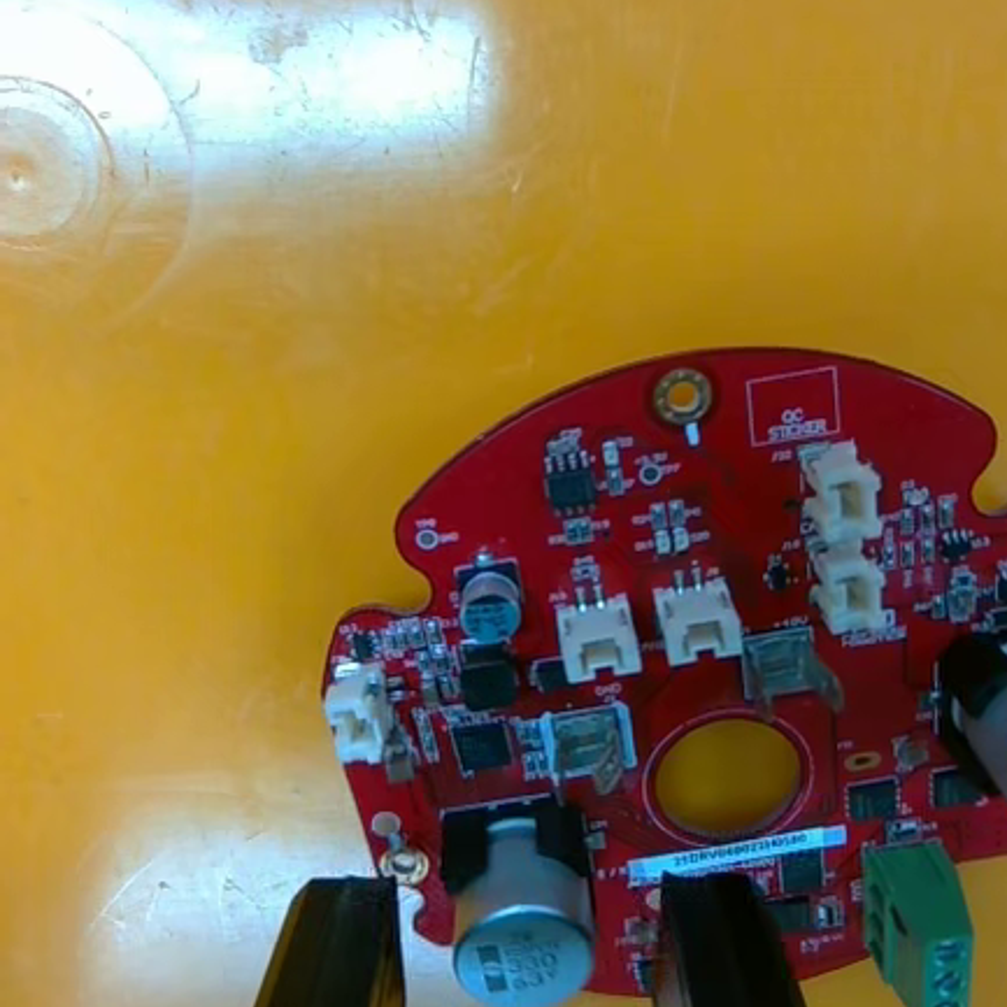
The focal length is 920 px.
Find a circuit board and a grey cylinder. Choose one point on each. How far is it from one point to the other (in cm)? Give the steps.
Circuit board: at (626, 566), depth ≈ 10.3 cm
Grey cylinder: at (524, 931), depth ≈ 9.9 cm
Offset across the image ≈ 4.1 cm
Depth offset = 10.3 − 9.9 = 0.4 cm
Total distance = √(offset across the image² + depth offset²) = √(4.1² + 0.4²) = 4.1 cm
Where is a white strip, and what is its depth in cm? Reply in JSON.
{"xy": [733, 854], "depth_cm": 11.7}
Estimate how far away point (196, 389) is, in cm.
10.8
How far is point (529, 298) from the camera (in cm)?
10.7
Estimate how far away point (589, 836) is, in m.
0.115
